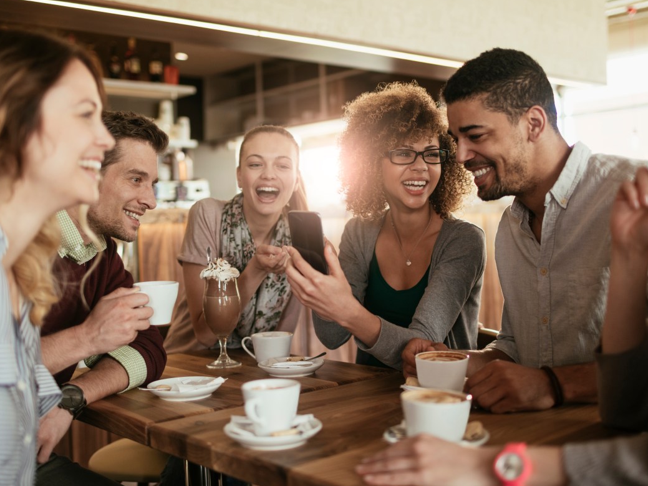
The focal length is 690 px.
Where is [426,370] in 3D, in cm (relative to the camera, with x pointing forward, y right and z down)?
(134, 20, 25)

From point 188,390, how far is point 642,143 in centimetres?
658

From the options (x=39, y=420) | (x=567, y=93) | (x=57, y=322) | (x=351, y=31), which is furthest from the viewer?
(x=567, y=93)

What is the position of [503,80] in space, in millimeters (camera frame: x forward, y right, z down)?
(1743, 456, -412)

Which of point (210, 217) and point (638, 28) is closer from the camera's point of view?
point (210, 217)

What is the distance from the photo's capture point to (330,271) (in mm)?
1764

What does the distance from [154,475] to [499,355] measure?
3.49ft

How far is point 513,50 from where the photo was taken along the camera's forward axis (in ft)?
6.01

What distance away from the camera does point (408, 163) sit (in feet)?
7.15

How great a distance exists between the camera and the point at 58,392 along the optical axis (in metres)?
1.25

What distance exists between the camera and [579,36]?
385 cm

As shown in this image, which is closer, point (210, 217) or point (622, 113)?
point (210, 217)

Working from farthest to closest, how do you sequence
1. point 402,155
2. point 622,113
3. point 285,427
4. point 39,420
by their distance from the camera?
point 622,113 → point 402,155 → point 39,420 → point 285,427

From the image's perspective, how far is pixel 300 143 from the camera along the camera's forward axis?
8201 millimetres

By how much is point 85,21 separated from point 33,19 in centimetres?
18

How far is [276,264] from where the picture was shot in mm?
2170

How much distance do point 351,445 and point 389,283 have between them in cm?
112

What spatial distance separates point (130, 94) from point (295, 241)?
437cm

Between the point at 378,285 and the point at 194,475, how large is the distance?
2.82 feet

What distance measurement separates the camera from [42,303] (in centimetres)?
121

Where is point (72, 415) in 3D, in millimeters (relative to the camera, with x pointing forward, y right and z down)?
(1485, -542, 371)

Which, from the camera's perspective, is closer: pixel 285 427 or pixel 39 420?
pixel 285 427

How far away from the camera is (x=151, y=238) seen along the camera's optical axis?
126 inches
